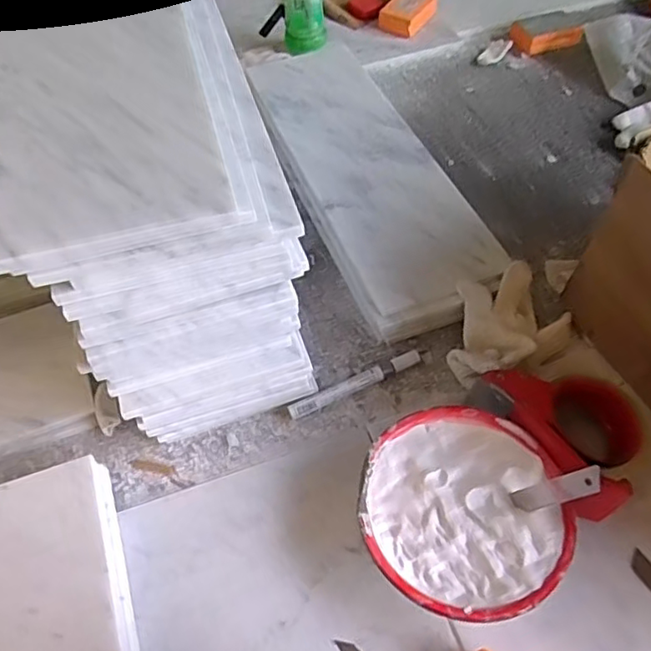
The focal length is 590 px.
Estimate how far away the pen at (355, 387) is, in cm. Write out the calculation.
Edges: (289, 414), (422, 354)
Physical size parallel to the image plane ≈ 14.4 cm
Size in pixels = √((422 − 289)² + (414 − 354)²) = 146 px
Depth = focal length × physical size / size in pixels = 590 × 14.4 / 146 = 58.2 cm
